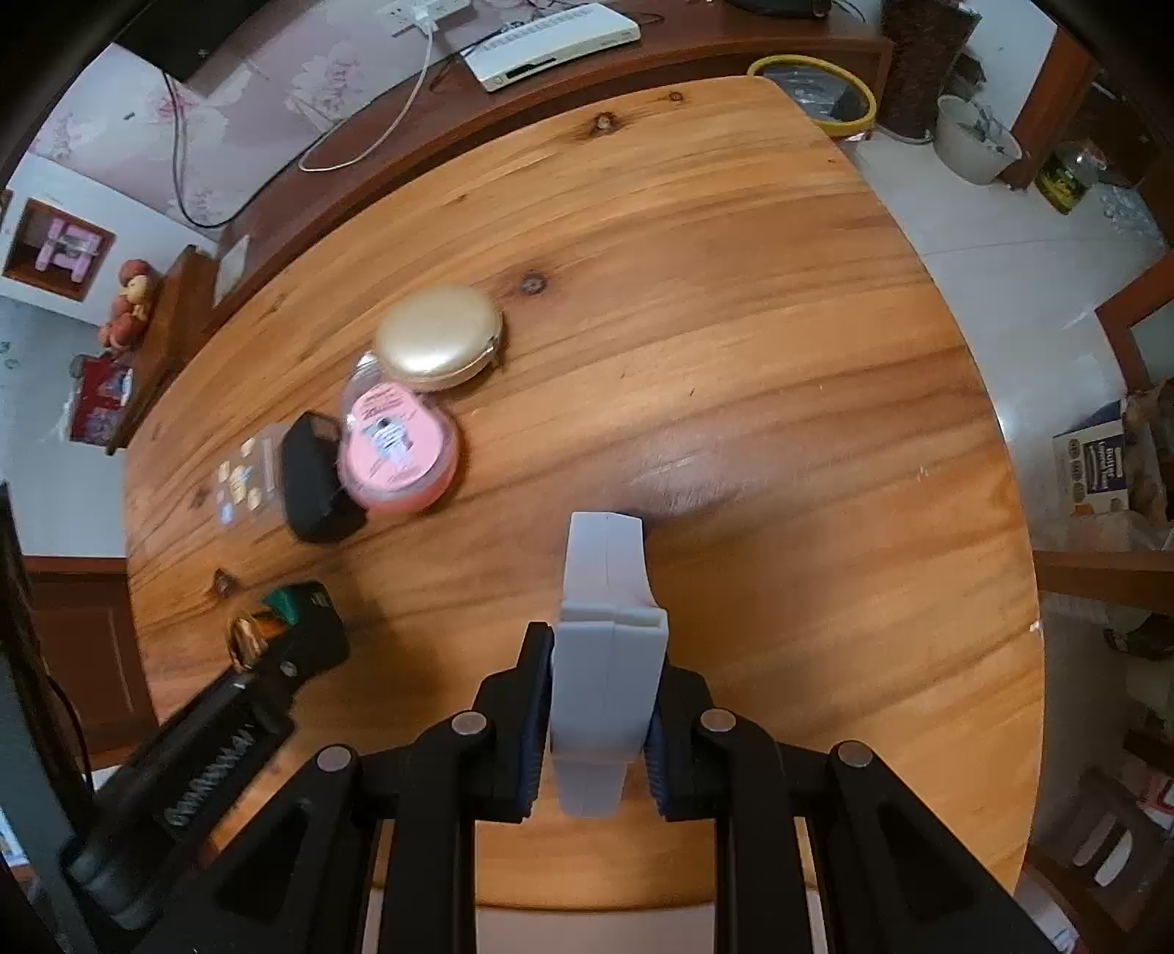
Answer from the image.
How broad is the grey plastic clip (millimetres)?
20 mm

